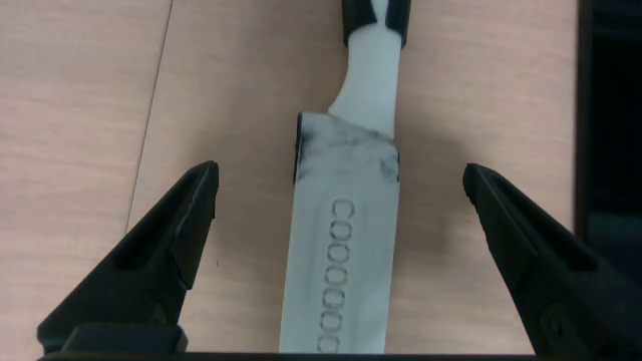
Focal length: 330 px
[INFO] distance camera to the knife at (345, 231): 13.4 centimeters
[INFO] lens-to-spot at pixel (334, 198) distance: 13.5 centimeters
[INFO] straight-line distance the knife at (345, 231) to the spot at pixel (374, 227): 1.2 centimeters
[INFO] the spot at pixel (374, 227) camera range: 13.6 centimeters
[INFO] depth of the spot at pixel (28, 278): 15.8 centimeters
